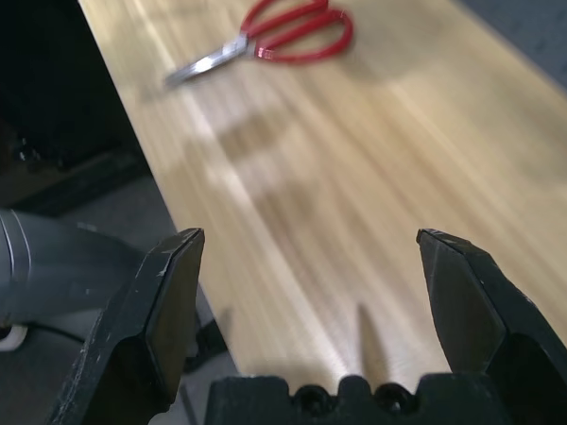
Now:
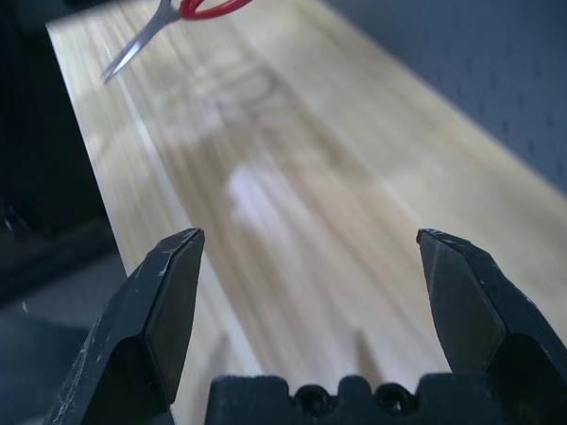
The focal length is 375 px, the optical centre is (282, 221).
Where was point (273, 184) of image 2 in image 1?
[288, 94]
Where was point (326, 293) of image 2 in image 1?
[337, 190]
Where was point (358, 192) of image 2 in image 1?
[370, 100]
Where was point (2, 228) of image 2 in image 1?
[16, 160]
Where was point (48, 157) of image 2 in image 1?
[57, 86]
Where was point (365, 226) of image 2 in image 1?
[375, 131]
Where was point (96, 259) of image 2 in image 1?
[110, 190]
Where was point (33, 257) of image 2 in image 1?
[49, 188]
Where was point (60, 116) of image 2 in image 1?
[67, 42]
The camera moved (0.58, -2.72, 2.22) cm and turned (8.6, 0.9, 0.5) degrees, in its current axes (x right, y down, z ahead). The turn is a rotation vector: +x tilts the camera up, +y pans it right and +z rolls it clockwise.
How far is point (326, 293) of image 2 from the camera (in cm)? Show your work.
Same point in image 1: (337, 190)
Lens distortion: small
Without the rotation = (337, 190) rotated by (-8.6, -0.9, -0.5) degrees = (331, 246)
Shift in y = 246 - 293 = -47 px
Pixels from centre = 246 - 221 = 25 px
Depth = (focal length * move down - pixels from centre * move ahead) / shift = (375 * (-2.72) - 25 * 2.22) / (-47) = (-1020 - 55.5) / (-47) = -1075.5 / (-47) = 22.9 cm
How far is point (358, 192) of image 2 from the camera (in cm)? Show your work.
Same point in image 1: (370, 100)
Lens distortion: small
Without the rotation = (370, 100) rotated by (-8.6, -0.9, -0.5) degrees = (360, 159)
Shift in y = 159 - 192 = -33 px
Pixels from centre = 159 - 221 = -62 px
Depth = (focal length * move down - pixels from centre * move ahead) / shift = (375 * (-2.72) - (-62) * 2.22) / (-33) = (-1020 - (-137.64)) / (-33) = -882.36 / (-33) = 26.7 cm
